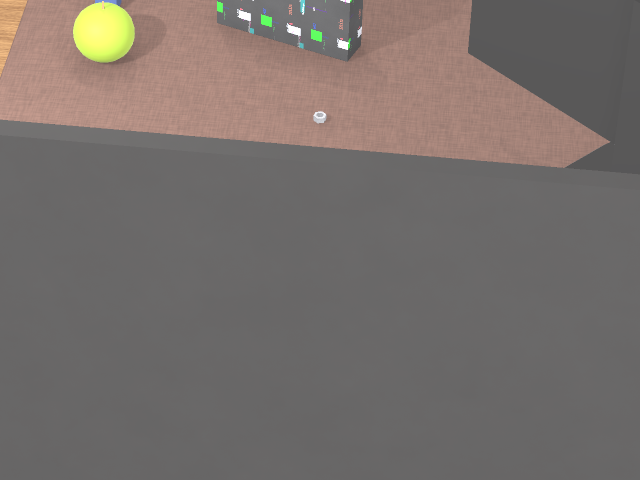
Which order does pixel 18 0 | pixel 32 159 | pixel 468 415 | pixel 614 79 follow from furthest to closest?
pixel 18 0
pixel 614 79
pixel 468 415
pixel 32 159

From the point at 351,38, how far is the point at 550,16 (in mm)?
309

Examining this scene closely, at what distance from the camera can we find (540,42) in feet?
8.285

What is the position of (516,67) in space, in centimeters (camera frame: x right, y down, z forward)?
(21.4, -18.8, 257.3)

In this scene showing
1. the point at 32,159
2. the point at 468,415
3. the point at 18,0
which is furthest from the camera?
the point at 18,0

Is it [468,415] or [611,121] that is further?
[611,121]

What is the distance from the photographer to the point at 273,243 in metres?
1.890

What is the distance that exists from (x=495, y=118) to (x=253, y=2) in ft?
1.051

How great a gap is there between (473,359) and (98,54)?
2.917ft

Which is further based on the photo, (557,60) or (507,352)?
(557,60)

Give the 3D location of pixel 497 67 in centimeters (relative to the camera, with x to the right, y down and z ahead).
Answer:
(19.5, -19.0, 259.8)

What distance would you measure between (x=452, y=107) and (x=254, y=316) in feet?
2.591

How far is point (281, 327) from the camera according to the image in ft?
6.384

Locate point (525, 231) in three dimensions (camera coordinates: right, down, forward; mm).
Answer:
(162, -7, 1856)

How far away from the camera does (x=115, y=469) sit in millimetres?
2071

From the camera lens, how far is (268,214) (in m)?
1.871

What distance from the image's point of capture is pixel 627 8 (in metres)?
2.400

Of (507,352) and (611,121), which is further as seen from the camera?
(611,121)

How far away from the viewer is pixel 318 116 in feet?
8.692

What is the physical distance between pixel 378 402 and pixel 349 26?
81.3 cm

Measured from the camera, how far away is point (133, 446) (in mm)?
2051

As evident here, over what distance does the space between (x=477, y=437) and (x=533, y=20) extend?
0.661 m

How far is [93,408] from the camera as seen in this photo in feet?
6.648
